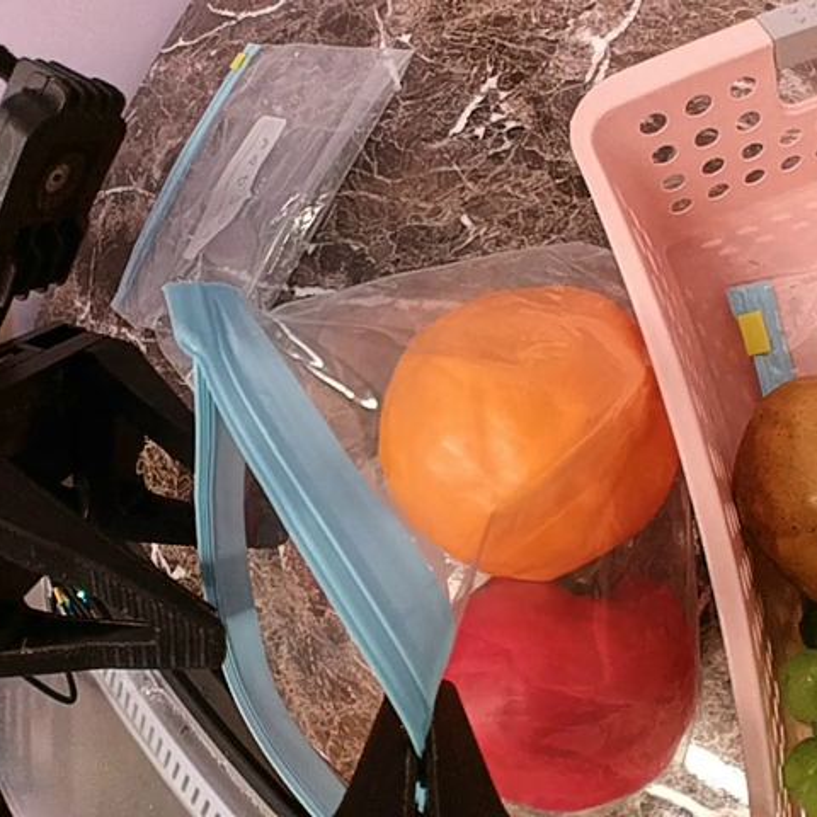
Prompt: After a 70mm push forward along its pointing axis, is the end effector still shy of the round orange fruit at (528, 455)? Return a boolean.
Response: False

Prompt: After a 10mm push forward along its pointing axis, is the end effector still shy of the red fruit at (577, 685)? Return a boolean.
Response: True

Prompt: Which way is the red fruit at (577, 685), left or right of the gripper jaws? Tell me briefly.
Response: Right, as far as I can tell.

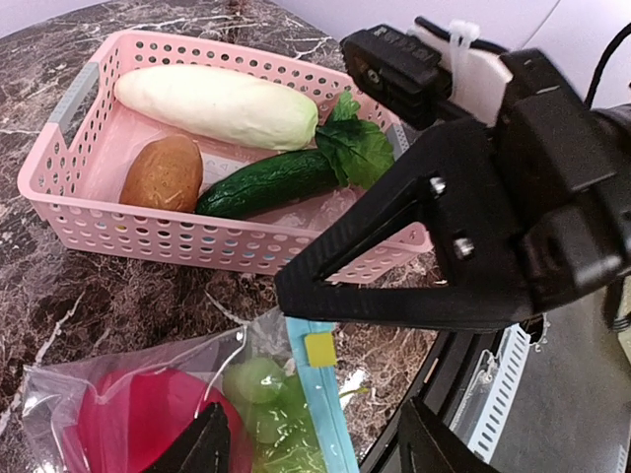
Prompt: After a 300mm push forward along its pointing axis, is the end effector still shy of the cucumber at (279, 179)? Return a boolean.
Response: False

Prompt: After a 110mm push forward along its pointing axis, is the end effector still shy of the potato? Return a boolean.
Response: True

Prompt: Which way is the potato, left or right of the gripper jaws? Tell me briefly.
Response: Left, as far as I can tell.

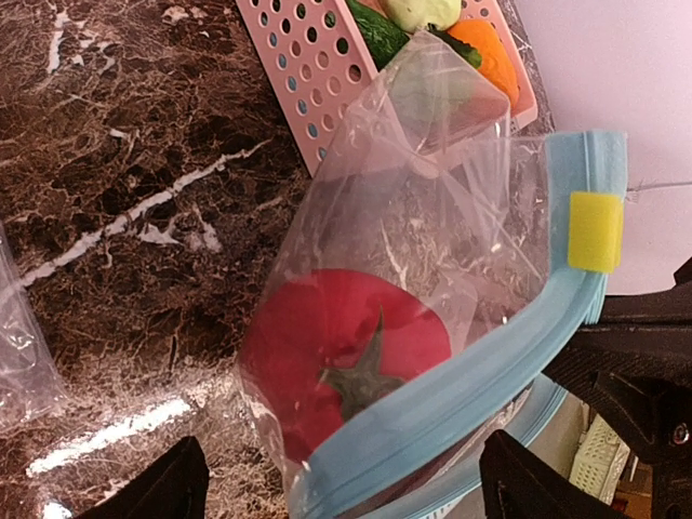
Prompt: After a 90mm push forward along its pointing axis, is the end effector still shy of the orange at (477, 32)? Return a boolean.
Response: True

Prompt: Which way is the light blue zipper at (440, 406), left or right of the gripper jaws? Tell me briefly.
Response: Right, as far as I can tell.

